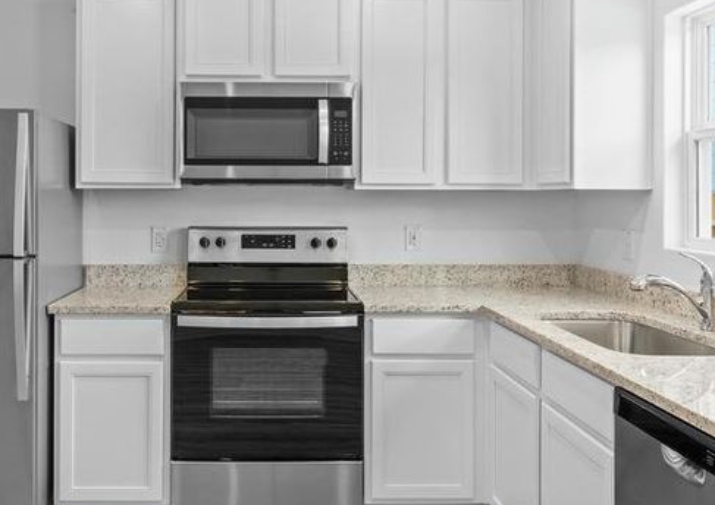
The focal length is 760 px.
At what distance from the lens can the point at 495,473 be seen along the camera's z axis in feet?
9.93

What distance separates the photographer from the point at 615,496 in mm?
2004

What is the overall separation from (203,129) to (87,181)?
0.56 meters

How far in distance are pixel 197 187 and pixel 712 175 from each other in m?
2.13

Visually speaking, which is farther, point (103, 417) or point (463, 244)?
point (463, 244)

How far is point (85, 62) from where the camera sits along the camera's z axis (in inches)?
123

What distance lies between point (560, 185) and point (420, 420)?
1100mm

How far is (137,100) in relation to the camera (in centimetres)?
318

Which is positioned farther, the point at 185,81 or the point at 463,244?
the point at 463,244

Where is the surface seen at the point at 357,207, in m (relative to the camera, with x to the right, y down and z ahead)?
(-0.01, -0.22, 3.69)

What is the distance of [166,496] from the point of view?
2978 millimetres

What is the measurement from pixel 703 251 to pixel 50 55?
114 inches

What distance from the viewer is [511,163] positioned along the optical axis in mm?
3456

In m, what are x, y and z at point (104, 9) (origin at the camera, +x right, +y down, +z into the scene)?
(-1.09, -1.05, 3.13)

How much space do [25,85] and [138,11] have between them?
29.1 inches

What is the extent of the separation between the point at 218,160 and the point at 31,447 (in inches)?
53.1

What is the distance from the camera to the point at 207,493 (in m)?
2.96

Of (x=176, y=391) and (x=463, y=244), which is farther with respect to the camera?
(x=463, y=244)

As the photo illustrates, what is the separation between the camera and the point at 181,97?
3.17 meters

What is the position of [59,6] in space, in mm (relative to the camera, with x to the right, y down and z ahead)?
(-1417, -1170, 3434)

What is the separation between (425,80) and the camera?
11.1 feet
